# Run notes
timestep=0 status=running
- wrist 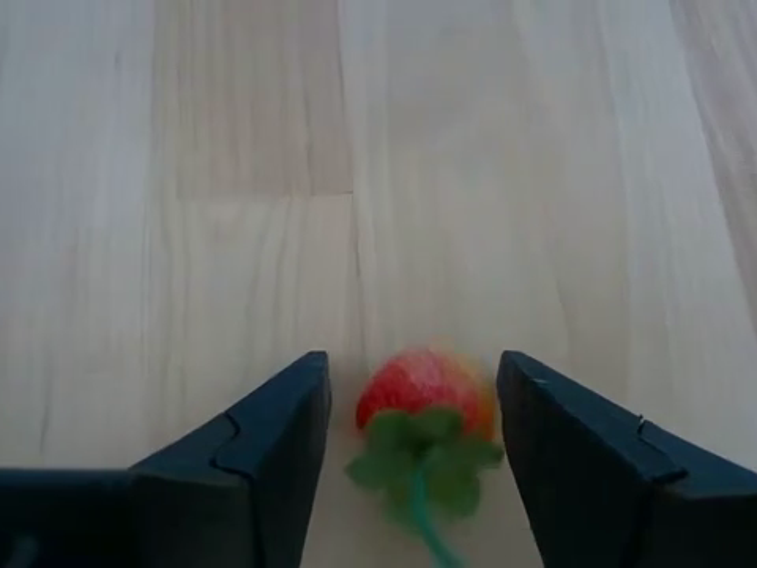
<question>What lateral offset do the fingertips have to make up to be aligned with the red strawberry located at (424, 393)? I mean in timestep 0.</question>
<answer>Right 0.1 in</answer>
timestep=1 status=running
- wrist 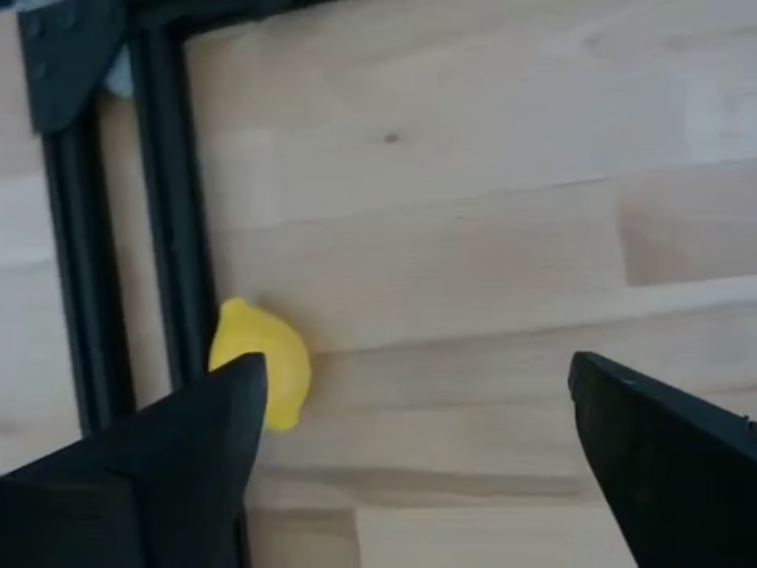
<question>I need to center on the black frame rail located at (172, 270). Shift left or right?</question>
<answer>Left</answer>
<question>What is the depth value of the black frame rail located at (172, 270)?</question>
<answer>~9.7 in</answer>
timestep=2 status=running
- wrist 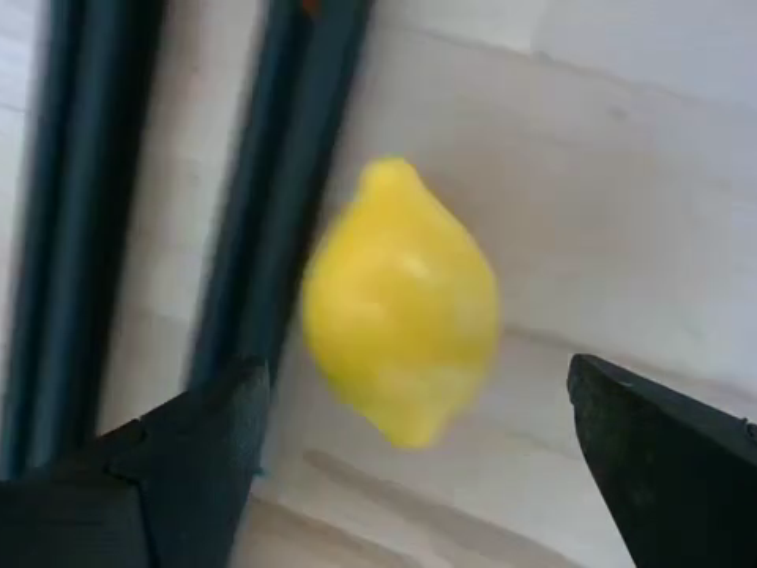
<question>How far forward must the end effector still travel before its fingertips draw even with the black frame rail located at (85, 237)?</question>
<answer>~1.5 in</answer>
